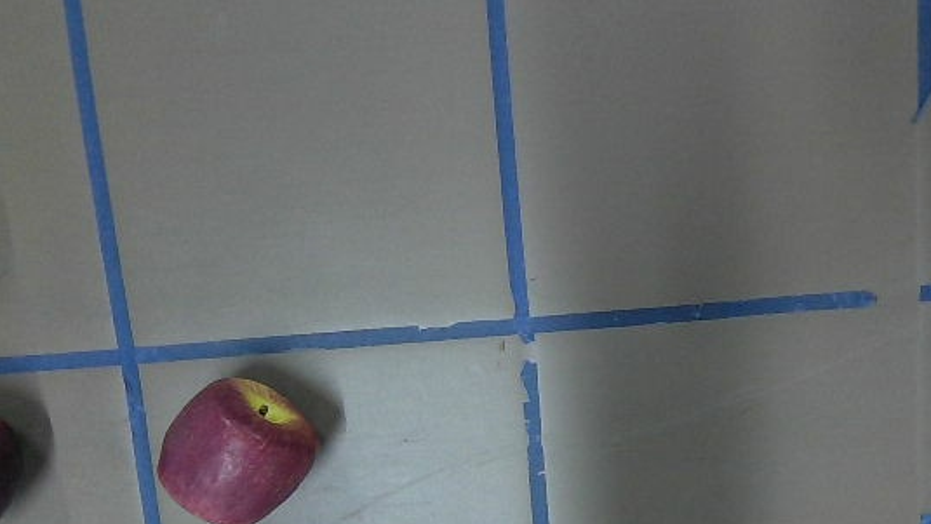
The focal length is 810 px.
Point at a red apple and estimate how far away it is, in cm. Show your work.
Location: (239, 446)
Edges: (182, 506), (286, 401)
Apparent size = sqrt((286 - 182)**2 + (506 - 401)**2) = 148 px
Actual size ~ 7.9 cm
Depth = focal length * actual size / apparent size = 810 * 7.9 / 148 = 43.2 cm
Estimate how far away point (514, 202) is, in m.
0.473
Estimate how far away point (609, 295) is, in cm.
48.5
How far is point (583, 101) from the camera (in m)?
0.461
